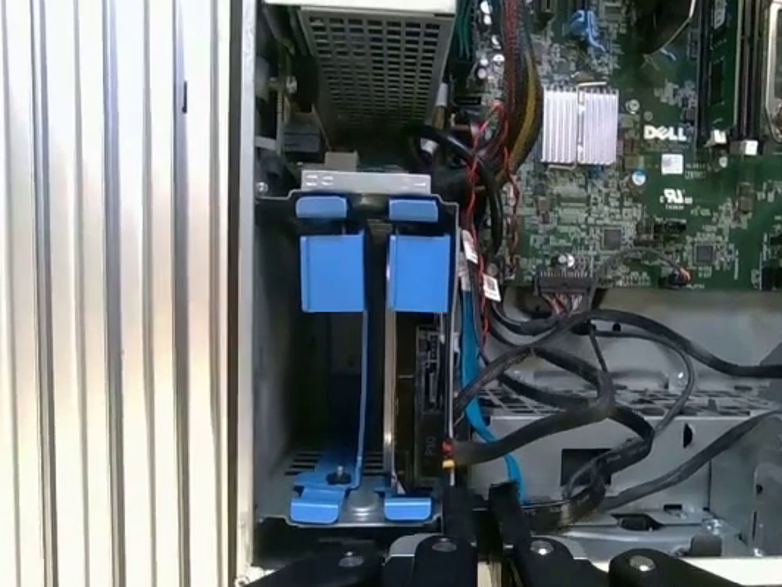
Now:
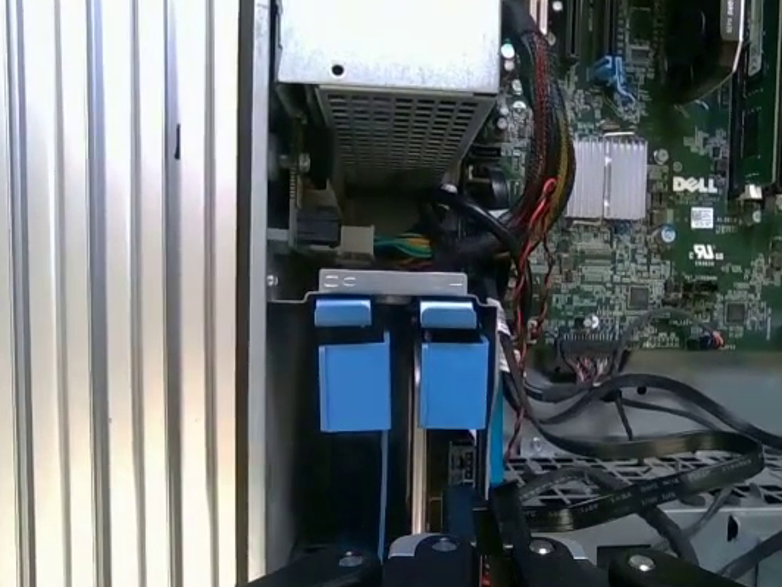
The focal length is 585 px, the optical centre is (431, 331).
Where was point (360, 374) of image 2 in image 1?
[338, 263]
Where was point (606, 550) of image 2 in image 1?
[570, 454]
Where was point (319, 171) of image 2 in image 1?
[305, 96]
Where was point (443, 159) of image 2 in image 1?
[420, 95]
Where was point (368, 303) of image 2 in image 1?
[344, 200]
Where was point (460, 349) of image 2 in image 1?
[425, 241]
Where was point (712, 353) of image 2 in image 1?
[682, 292]
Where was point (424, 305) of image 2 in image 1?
[392, 201]
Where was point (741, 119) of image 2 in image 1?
[708, 70]
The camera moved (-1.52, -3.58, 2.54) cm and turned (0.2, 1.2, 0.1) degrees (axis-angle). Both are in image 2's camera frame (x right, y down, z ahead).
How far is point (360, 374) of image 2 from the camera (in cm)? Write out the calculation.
In image 1: (338, 263)
Lens distortion: small
Corrected for the turn = (338, 263) rotated by (-0.2, -1.2, -0.1) degrees = (325, 265)
Shift in y = 265 - 374 = -109 px
Pixels from centre = 265 - 331 = -66 px
Depth = (focal length × move down - pixels from centre × move ahead) / shift = (585 × (-3.58) - (-66) × 2.54) / (-109) = (-2094.3 - (-167.64)) / (-109) = -1926.66 / (-109) = 17.7 cm
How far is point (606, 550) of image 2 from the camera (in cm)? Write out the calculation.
In image 1: (570, 454)
Lens distortion: small
Corrected for the turn = (570, 454) rotated by (-0.2, -1.2, -0.1) degrees = (557, 455)
Shift in y = 455 - 550 = -95 px
Pixels from centre = 455 - 331 = 124 px
Depth = (focal length × move down - pixels from centre × move ahead) / shift = (585 × (-3.58) - 124 × 2.54) / (-95) = (-2094.3 - 314.96) / (-95) = -2409.26 / (-95) = 25.4 cm
